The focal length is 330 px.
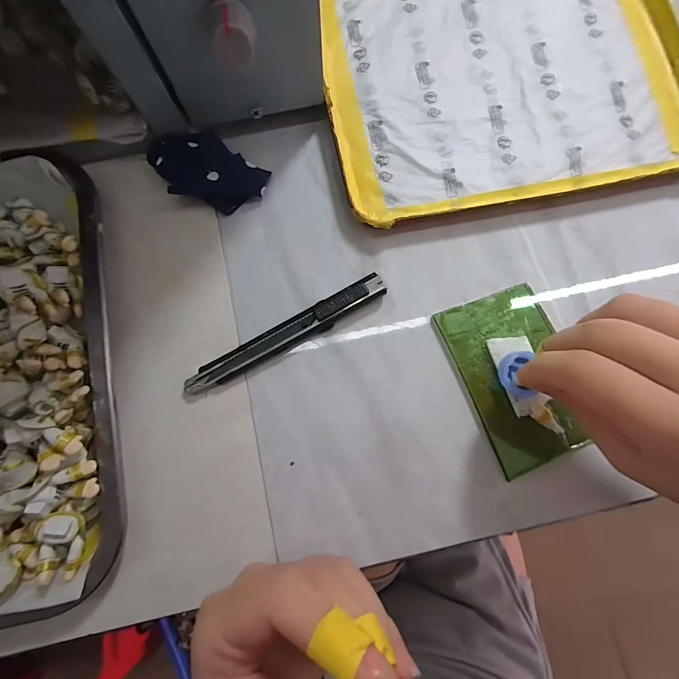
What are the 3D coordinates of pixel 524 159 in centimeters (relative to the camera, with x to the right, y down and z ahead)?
(12.5, -12.1, 22.0)

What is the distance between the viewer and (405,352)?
0.203 metres

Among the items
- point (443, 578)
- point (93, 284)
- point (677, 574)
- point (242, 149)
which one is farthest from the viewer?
point (677, 574)

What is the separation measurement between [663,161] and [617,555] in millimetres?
1064

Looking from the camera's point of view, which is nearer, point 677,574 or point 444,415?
point 444,415

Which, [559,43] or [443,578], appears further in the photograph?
[443,578]

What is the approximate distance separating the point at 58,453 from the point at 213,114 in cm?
21.3

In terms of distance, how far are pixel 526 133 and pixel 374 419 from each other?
0.717 feet

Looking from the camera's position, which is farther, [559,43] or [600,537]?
[600,537]

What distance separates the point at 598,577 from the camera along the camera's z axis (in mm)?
860

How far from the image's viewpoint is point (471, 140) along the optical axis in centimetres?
22.5

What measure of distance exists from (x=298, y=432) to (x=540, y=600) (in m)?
1.124

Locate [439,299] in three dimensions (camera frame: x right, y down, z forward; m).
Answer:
(0.064, -0.026, 0.211)

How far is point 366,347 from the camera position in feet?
0.661

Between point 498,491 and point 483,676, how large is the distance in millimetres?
238

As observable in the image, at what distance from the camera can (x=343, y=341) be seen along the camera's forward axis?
20.2cm

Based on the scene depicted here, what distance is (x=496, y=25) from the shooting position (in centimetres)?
23.3

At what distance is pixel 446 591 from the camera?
322 millimetres

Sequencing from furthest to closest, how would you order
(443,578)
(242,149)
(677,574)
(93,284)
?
(677,574), (443,578), (242,149), (93,284)

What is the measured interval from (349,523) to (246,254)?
178 millimetres

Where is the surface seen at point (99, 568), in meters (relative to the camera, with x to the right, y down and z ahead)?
(-0.122, 0.117, 0.166)

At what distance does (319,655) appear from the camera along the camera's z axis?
0.101 meters

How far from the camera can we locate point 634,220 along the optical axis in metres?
0.217
